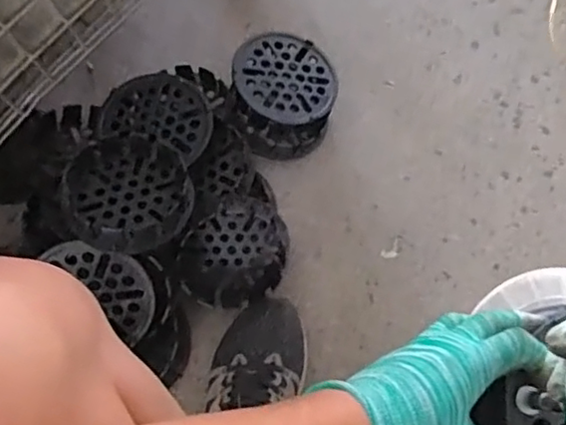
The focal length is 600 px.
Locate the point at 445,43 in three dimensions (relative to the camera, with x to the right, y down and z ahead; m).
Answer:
(0.227, -0.234, 0.819)

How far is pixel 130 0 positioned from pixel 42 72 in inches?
5.09

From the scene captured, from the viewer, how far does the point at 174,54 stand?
0.843 metres

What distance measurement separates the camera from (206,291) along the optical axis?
722 mm

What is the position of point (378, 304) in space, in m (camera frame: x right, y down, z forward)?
(0.118, 0.113, 0.737)

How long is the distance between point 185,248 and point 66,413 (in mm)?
429

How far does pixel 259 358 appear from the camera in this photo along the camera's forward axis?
0.679m

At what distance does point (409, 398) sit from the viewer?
369 mm

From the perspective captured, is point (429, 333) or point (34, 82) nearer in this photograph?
point (429, 333)

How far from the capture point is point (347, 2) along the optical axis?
847mm

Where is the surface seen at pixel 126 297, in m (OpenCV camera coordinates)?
(-0.169, 0.092, 0.669)

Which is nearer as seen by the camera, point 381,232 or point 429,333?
point 429,333

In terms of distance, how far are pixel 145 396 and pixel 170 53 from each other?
0.580 m

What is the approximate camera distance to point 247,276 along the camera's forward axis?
734 millimetres

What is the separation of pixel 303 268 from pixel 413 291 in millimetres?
138

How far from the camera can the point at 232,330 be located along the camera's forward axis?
2.332 feet

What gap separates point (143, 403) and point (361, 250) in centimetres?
43.3

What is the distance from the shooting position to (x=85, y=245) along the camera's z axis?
0.644 m

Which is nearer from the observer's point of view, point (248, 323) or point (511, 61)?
point (248, 323)

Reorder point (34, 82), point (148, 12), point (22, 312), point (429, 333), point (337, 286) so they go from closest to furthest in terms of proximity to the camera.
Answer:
1. point (22, 312)
2. point (429, 333)
3. point (34, 82)
4. point (337, 286)
5. point (148, 12)

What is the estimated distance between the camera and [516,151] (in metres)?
0.773

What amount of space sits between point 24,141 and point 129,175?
7.27 inches

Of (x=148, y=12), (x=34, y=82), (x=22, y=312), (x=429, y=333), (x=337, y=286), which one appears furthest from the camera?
(x=148, y=12)
